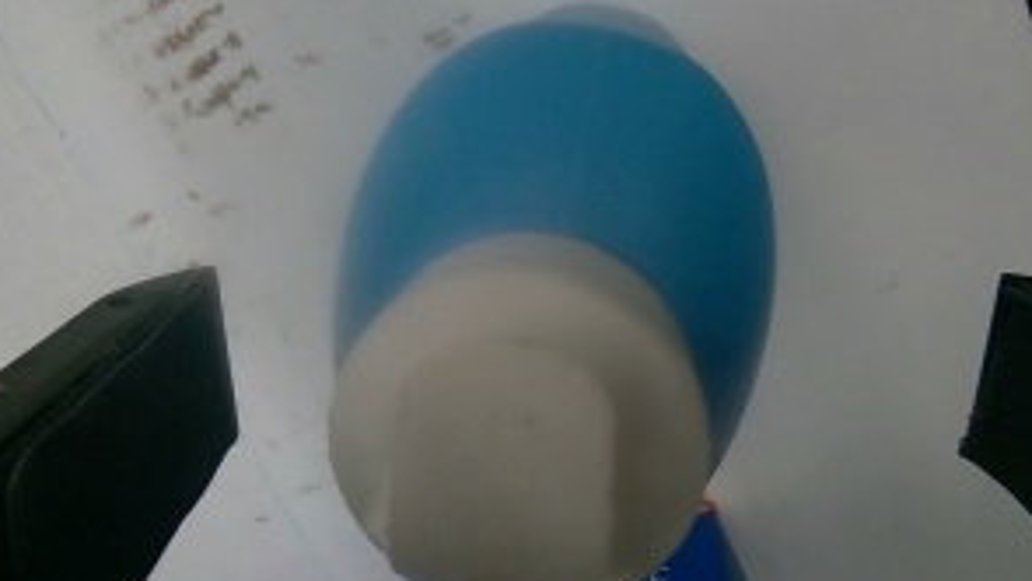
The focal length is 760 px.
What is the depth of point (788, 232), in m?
0.243
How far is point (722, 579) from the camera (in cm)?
24.4
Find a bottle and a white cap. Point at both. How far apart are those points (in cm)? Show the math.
Bottle: at (554, 299), depth ≈ 6.0 cm
White cap: at (519, 407), depth ≈ 5.6 cm
Offset in the image plane ≈ 0.8 cm
Depth offset = 6.0 - 5.6 = 0.4 cm
Total distance = sqrt(offset in the image plane^2 + depth offset^2) = sqrt(0.8^2 + 0.4^2) = 0.9 cm
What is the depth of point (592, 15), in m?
0.232
